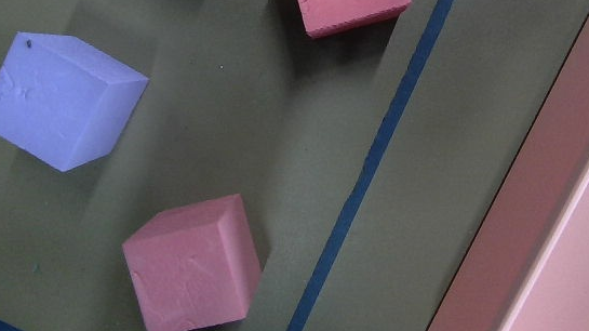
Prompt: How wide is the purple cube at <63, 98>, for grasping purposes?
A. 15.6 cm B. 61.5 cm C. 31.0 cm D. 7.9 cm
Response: D. 7.9 cm

